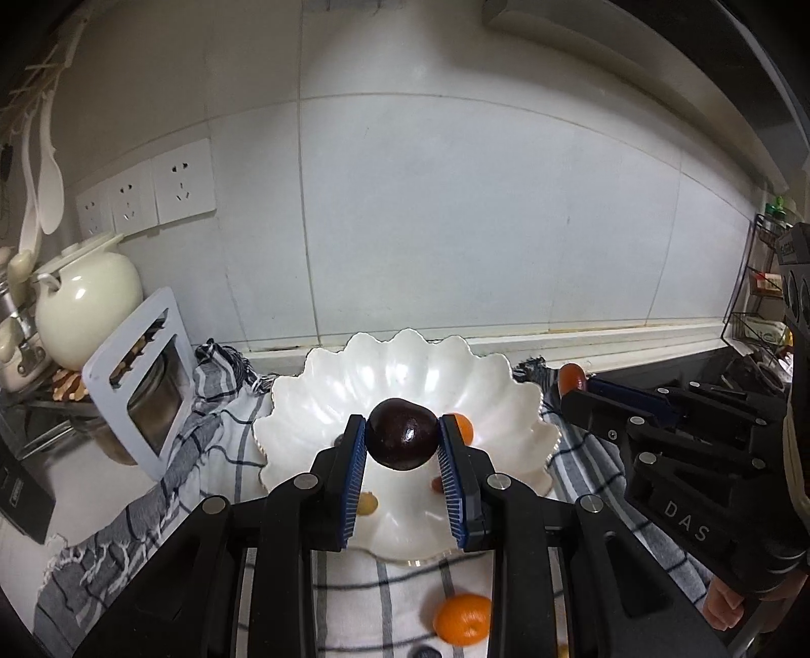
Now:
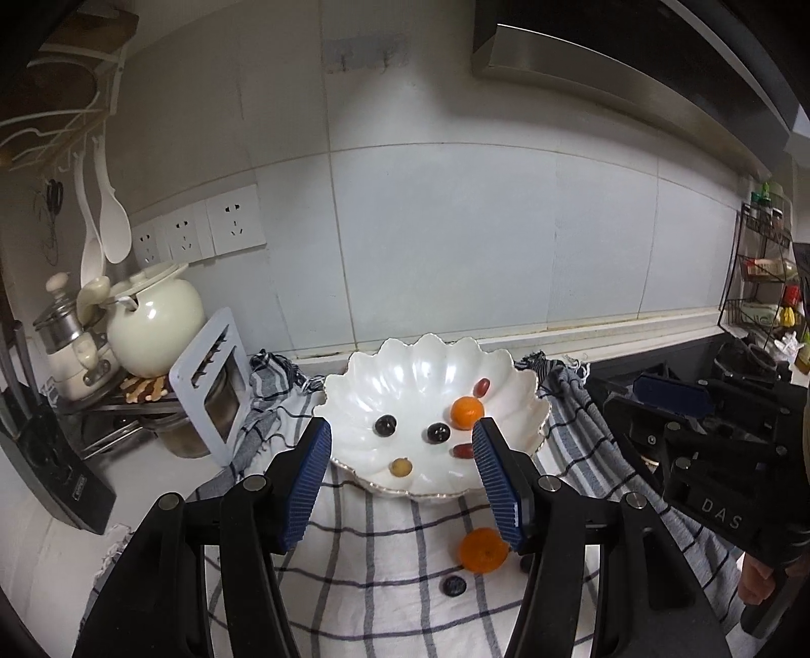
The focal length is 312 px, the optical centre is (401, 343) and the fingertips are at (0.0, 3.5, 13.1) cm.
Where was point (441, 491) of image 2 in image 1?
[413, 537]
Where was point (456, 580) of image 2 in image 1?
[429, 652]
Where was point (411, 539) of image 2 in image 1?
[374, 596]
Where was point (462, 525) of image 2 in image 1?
[441, 585]
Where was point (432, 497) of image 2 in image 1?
[402, 547]
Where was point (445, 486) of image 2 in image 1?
[418, 531]
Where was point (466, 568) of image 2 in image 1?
[442, 638]
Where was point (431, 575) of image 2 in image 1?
[397, 642]
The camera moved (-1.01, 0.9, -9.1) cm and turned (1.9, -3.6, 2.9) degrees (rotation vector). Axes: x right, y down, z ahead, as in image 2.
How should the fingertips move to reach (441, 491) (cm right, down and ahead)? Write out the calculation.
In image 1: (413, 537)
Lens distortion: too large to triangulate
Depth ≈ 30.6 cm
Right of the camera ≈ 4.3 cm
Down from the camera ≈ 15.8 cm
Offset = (right, down, depth) − fingertips = (4.3, 15.8, 30.6) − (0.0, 3.5, 13.1) = (4.3, 12.3, 17.5) cm
Would the fingertips close on that exact spot? no
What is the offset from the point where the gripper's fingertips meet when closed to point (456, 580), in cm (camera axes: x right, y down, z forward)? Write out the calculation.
In image 1: (429, 652)
Lens distortion: too large to triangulate
Depth ≈ 21.9 cm
Right of the camera ≈ 4.9 cm
Down from the camera ≈ 21.3 cm
Offset = (right, down, depth) − fingertips = (4.9, 21.3, 21.9) − (0.0, 3.5, 13.1) = (4.9, 17.8, 8.8) cm
Would the fingertips close on that exact spot? no
